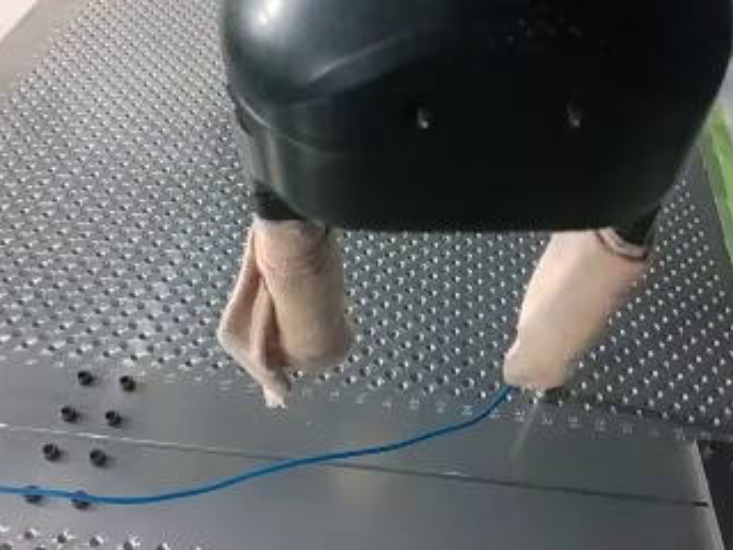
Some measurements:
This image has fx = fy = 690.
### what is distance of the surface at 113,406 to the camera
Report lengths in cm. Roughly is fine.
Approximately 49 cm.

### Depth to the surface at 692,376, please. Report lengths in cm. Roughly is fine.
Approximately 55 cm.

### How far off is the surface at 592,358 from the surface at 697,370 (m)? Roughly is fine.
Approximately 0.09 m.

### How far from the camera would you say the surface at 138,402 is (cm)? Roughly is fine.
Approximately 50 cm.

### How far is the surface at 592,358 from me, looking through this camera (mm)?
Approximately 554 mm.

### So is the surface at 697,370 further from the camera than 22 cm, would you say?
Yes.

